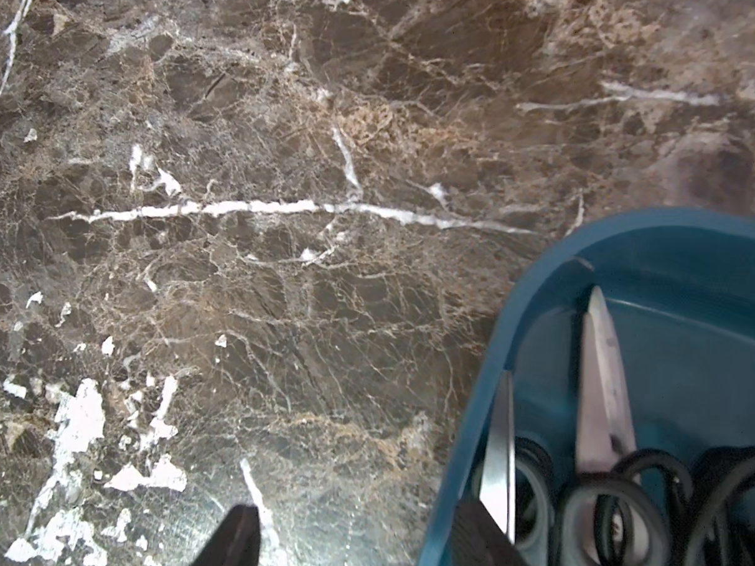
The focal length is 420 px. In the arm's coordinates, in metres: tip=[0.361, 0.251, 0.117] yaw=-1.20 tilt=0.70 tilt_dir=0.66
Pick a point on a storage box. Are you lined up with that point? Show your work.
Storage box: pixel (724, 252)
Going straight down, the gripper lands at: (411, 455)
Offset right in the image ≈ 0.101 m
Offset up in the image ≈ 0.068 m
Image right, in the arm's axes = (cos(yaw), sin(yaw)) = (cos(-1.20), sin(-1.20)) = (0.362, -0.932)
Image up, in the arm's axes = (-sin(yaw), cos(yaw)) = (0.932, 0.362)
Move = offset right × image right + offset up × image up = 0.101 × (0.362, -0.932) + 0.068 × (0.932, 0.362) = (0.100, -0.070) m
New position = tip + move = (0.361, 0.251) + (0.100, -0.070) = (0.461, 0.181) m
Distance to move = √(0.100² + (-0.070)²) = 0.122 m
Lined up (within 0.02 m)? 0.122 ≥ 0.02, so no
